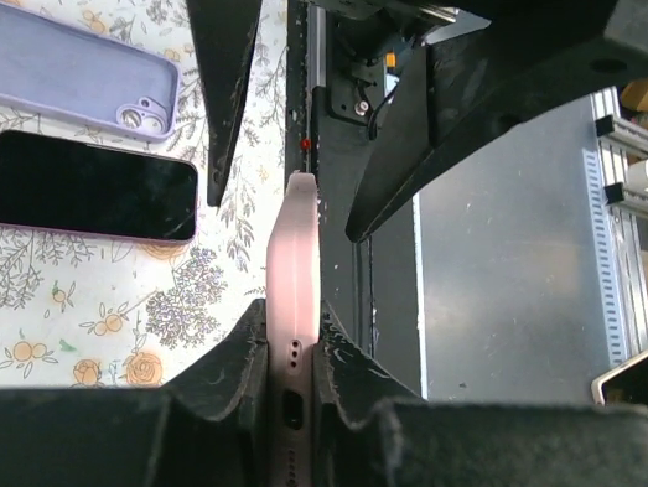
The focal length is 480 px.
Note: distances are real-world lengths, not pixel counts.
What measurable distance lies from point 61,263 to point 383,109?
349mm

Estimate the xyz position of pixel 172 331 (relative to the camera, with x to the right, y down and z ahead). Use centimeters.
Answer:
(-11.7, 6.8, 36.7)

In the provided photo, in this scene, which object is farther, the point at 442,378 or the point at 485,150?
the point at 485,150

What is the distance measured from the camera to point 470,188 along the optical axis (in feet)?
1.920

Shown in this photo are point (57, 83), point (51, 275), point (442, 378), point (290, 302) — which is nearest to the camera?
point (290, 302)

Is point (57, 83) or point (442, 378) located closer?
point (57, 83)

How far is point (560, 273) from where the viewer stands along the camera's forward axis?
647 millimetres

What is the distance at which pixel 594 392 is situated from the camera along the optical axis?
0.627m

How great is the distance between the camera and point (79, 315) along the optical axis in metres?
0.335

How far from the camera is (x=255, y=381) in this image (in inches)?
3.35

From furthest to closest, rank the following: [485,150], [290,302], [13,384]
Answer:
1. [485,150]
2. [13,384]
3. [290,302]

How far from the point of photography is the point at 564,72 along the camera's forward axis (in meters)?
0.113

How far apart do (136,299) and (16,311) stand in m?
0.080

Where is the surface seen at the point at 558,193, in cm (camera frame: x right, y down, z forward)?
(32.2, -6.8, 68.3)

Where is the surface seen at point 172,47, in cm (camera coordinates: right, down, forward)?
(-13.3, -17.2, 41.8)

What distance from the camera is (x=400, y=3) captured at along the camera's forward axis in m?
0.148

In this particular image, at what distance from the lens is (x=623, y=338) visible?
69.8 centimetres

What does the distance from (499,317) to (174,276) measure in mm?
378

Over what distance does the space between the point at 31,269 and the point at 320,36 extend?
0.361m

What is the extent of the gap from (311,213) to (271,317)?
1.50 inches

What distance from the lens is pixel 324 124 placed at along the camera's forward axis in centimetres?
48.8

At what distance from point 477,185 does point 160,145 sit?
37.8 cm

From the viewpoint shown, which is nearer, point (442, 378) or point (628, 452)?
point (628, 452)
